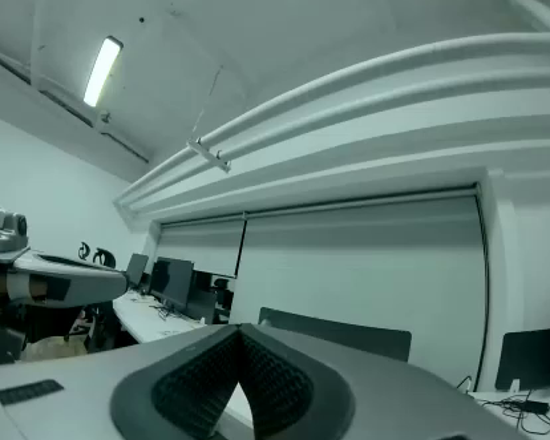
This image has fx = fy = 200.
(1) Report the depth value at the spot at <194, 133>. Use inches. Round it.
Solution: Close to 102 in.
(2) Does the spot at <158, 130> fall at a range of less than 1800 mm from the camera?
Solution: no
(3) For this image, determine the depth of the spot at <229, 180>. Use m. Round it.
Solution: The spot at <229, 180> sits about 1.79 m away.
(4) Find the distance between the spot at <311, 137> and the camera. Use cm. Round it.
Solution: About 140 cm from the camera.
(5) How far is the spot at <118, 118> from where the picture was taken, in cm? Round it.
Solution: Its depth is about 250 cm.
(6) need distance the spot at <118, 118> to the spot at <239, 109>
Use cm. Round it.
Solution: Estimated: 216 cm.
